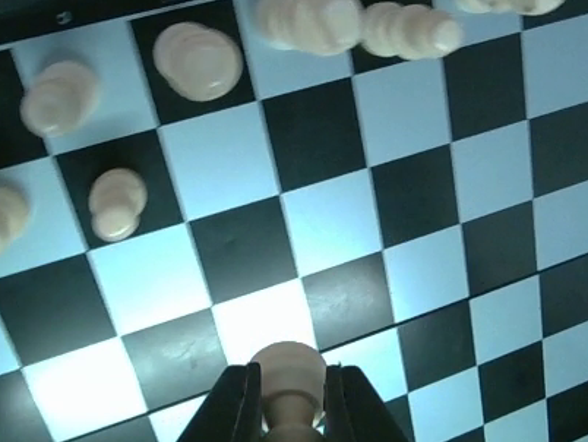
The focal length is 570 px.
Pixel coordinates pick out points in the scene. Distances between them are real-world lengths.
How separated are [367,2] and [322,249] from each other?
0.269 feet

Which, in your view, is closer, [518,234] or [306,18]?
[306,18]

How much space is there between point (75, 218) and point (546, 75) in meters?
0.166

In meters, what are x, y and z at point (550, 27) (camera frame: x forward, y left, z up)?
(0.194, -0.089, 0.067)

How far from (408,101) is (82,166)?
105 mm

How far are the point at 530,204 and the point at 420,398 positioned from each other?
8.8 cm

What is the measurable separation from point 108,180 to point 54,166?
0.017 m

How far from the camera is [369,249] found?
0.203 meters

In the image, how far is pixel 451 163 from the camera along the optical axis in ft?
0.660

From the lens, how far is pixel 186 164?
176mm

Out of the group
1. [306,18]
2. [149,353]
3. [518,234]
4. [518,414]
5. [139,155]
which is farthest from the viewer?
[518,414]

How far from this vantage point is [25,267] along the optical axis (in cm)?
17.3

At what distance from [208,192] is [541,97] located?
0.404 ft

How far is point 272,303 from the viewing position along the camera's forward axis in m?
0.200

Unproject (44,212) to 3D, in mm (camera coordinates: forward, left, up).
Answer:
(169, 74, 2)

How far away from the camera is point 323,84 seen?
0.587ft

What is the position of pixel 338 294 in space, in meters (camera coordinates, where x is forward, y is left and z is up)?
(0.206, -0.016, -0.026)

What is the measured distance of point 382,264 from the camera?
0.679 feet

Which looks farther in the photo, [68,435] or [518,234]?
[518,234]

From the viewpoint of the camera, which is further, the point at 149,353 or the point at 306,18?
the point at 149,353

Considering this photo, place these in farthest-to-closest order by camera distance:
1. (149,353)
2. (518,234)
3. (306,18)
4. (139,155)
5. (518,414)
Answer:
(518,414)
(518,234)
(149,353)
(139,155)
(306,18)

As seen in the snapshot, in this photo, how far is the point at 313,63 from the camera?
17.6 centimetres

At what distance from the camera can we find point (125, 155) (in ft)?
0.557
